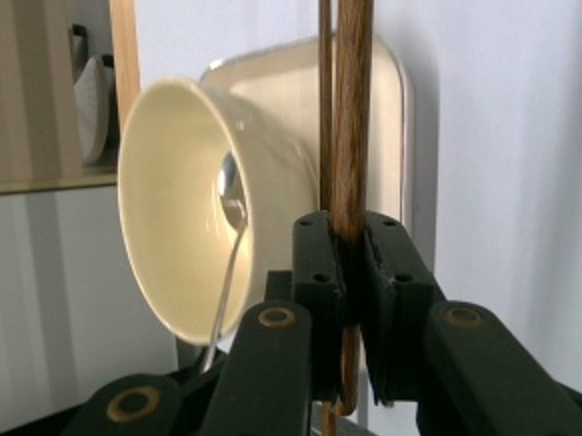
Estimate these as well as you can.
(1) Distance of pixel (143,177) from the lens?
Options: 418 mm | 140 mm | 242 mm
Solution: 242 mm
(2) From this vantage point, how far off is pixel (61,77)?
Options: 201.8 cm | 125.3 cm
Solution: 125.3 cm
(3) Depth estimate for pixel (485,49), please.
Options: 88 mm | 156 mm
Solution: 156 mm
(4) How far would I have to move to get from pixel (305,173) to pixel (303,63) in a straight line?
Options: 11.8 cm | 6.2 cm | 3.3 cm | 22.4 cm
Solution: 6.2 cm
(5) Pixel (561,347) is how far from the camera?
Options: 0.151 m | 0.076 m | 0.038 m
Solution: 0.151 m
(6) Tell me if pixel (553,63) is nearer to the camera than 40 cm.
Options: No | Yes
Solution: Yes
